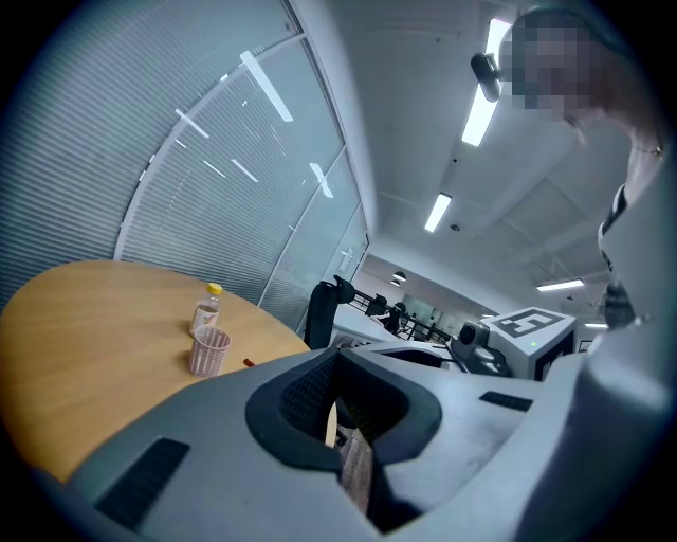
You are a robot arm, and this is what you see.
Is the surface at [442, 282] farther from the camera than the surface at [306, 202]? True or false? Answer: True
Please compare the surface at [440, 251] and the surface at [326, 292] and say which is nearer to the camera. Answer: surface at [326, 292]
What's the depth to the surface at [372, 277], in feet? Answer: 18.0
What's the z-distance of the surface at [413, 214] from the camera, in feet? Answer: 11.8
